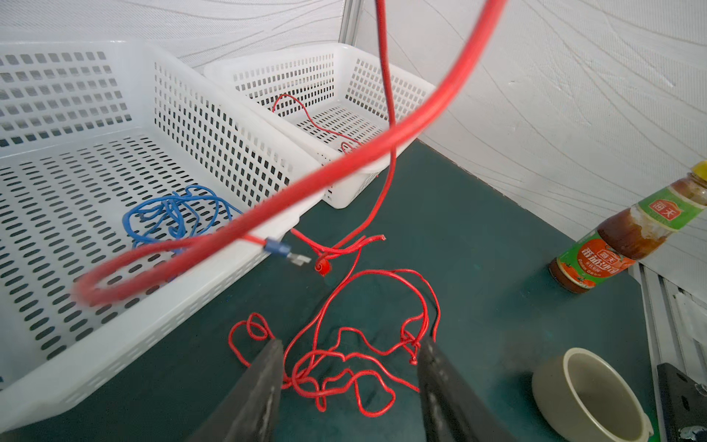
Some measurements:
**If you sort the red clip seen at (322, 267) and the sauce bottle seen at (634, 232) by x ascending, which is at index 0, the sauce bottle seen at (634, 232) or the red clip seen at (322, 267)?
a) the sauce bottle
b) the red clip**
b) the red clip

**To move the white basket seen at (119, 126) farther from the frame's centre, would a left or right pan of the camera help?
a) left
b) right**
b) right

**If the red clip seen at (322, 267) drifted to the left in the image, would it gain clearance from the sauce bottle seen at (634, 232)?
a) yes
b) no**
a) yes

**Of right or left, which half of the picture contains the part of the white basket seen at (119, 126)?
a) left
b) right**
a) left

